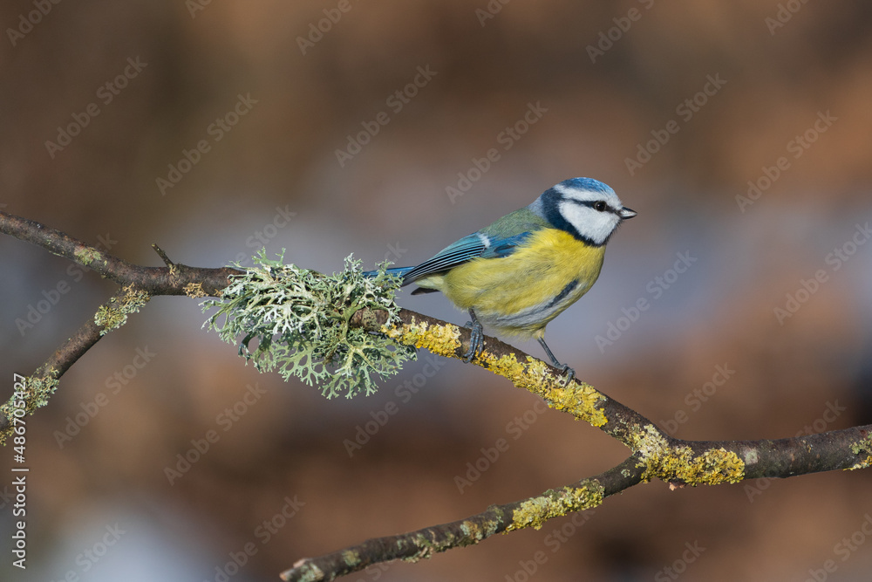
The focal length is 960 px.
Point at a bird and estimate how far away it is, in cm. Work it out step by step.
Position in the image: (525, 262)
Edges: (412, 293), (624, 207)
Size in pixels = √((624 - 412)² + (293 - 207)²) = 229 px
True size ≈ 8.8 cm
Depth = focal length × true size / size in pixels = 960 × 8.8 / 229 = 36.9 cm
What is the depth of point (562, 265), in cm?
36.3
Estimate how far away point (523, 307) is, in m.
0.362
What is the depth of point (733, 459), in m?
0.316
